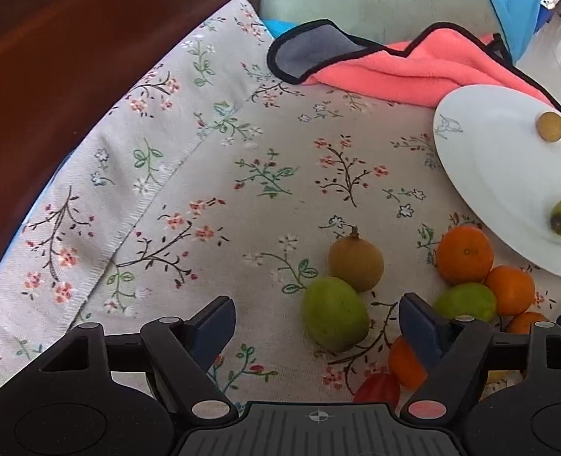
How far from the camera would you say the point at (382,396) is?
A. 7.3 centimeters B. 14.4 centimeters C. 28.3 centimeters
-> B. 14.4 centimeters
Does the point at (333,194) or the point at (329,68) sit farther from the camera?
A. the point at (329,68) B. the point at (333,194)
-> A. the point at (329,68)
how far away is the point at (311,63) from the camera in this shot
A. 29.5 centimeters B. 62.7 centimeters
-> A. 29.5 centimeters
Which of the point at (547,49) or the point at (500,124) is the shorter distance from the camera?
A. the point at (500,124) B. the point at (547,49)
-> A. the point at (500,124)
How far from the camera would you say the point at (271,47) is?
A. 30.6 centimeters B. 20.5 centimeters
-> A. 30.6 centimeters
